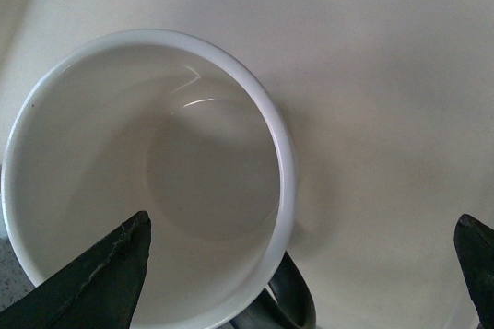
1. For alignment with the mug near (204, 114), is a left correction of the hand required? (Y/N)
Y
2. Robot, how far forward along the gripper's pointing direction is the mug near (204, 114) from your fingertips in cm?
10.4 cm
